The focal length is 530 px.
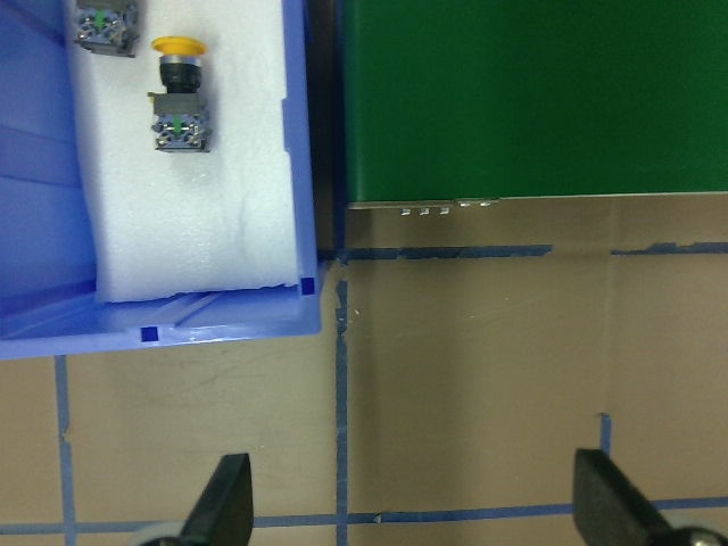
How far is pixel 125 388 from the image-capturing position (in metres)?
0.47

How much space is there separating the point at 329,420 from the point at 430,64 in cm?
30.9

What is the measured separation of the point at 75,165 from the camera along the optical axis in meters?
0.42

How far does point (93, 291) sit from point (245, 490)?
0.35 metres

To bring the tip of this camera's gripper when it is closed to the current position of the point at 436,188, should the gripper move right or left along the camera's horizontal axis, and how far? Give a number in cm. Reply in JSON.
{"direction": "right", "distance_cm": 3.8}

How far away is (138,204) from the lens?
1.380 ft

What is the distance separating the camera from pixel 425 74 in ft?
1.24

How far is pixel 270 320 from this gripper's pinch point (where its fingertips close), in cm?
18.9

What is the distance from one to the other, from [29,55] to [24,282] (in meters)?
0.16

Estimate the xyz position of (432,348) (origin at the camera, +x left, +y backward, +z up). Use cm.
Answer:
(-5.9, -47.4, -6.6)

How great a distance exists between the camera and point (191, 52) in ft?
1.29

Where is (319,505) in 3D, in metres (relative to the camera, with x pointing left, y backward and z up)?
(0.044, -0.481, -0.211)

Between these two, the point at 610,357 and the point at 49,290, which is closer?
the point at 49,290

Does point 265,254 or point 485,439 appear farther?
point 485,439

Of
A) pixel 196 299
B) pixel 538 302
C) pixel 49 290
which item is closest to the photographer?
pixel 49 290

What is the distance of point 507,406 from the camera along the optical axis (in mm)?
482

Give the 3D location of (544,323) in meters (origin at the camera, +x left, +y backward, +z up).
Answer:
(-0.160, -0.476, -0.044)

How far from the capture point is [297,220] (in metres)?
0.32

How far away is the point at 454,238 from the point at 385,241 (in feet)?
0.20

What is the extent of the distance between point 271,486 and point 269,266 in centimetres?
20.4

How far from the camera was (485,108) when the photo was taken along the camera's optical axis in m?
0.38

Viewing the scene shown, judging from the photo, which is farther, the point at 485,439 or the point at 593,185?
the point at 485,439

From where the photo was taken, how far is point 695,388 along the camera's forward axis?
1.600 ft

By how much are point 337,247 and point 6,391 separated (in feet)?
1.04

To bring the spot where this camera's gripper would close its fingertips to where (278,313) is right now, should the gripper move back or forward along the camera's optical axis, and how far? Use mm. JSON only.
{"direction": "forward", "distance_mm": 188}

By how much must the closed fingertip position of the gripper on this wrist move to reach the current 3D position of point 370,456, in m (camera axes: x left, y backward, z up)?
(0.010, -0.319, -0.108)

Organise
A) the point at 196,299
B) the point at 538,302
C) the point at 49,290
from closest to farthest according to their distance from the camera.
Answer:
the point at 49,290 < the point at 196,299 < the point at 538,302
